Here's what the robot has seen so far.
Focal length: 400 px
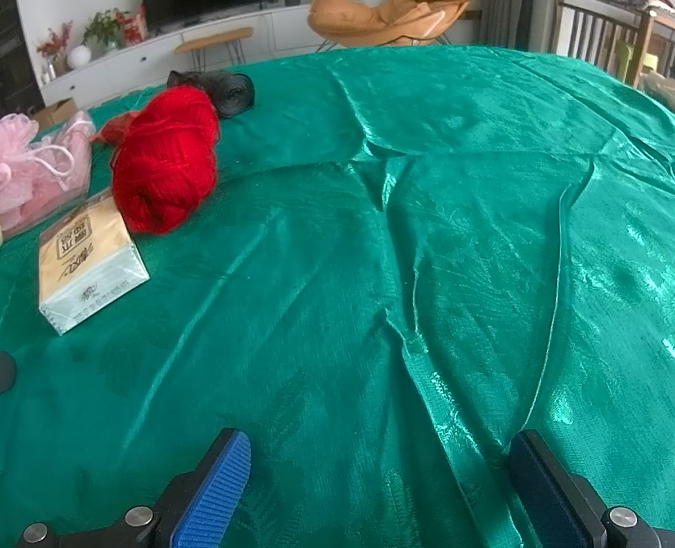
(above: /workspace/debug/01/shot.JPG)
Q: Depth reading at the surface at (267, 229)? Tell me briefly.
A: 0.190 metres, roughly.
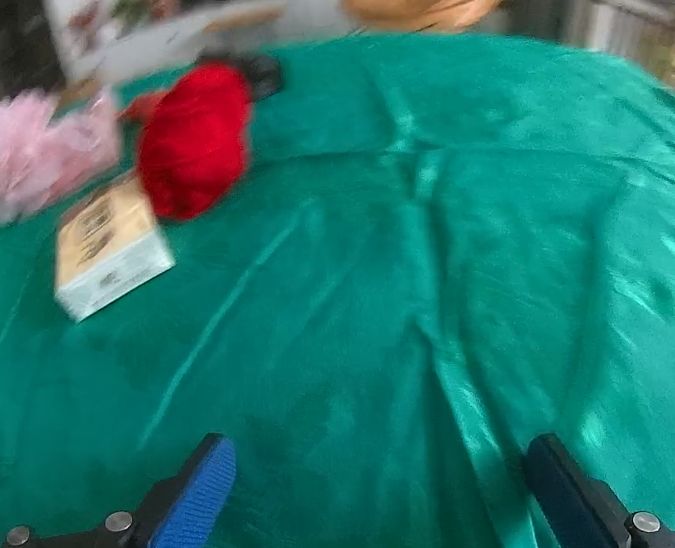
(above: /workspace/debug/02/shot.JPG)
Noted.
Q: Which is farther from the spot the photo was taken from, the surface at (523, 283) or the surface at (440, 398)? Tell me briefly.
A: The farther one is the surface at (523, 283).
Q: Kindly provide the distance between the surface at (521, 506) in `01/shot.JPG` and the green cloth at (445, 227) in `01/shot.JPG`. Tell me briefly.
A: My estimate is 0.127 metres.
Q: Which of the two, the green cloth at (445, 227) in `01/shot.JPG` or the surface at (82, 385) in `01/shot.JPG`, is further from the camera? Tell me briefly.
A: The green cloth at (445, 227) in `01/shot.JPG`, by depth.
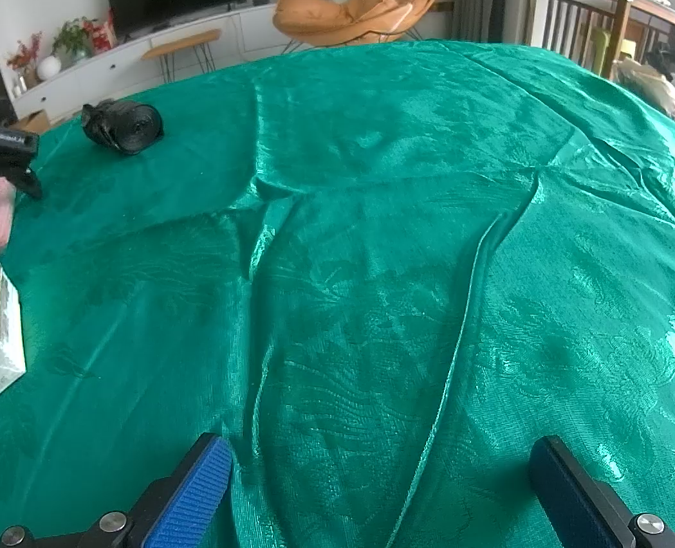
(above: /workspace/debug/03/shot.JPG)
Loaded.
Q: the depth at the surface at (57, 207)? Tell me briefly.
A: About 0.243 metres.
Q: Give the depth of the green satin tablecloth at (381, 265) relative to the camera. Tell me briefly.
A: Estimated at 0.159 metres.
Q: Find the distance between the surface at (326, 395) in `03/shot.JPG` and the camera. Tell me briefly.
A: It's roughly 0.120 metres from the lens.
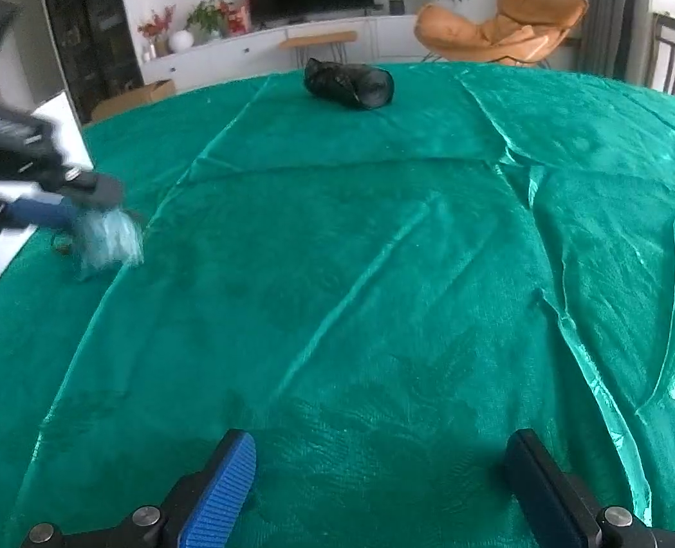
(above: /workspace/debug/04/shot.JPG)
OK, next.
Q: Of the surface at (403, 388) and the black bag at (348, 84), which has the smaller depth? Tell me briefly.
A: The surface at (403, 388) is closer to the camera.
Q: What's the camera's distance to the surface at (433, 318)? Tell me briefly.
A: Somewhere near 0.148 metres.
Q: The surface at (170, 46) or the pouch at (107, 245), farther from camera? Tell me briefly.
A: The surface at (170, 46) is further away.
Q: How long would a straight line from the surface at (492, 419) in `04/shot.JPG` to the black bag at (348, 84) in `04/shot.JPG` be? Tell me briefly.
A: roughly 0.318 metres
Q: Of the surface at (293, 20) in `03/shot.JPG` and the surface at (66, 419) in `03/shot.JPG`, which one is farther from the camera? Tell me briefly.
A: That would be the surface at (293, 20) in `03/shot.JPG`.
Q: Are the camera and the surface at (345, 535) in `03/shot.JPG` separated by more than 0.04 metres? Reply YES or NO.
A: YES.
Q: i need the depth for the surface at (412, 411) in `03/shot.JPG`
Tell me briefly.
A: 0.113 metres, roughly.
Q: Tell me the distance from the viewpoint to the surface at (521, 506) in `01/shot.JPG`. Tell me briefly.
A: Close to 0.089 metres.
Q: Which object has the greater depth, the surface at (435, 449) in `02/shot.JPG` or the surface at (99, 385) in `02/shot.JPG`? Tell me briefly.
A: It would be the surface at (99, 385) in `02/shot.JPG`.
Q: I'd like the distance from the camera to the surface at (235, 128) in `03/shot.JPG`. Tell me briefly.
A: The surface at (235, 128) in `03/shot.JPG` sits about 0.279 metres away.
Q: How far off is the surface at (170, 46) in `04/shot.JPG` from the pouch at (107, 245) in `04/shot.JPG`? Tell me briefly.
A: Close to 3.129 metres.
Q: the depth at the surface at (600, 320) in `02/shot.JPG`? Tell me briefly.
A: 0.127 metres, roughly.
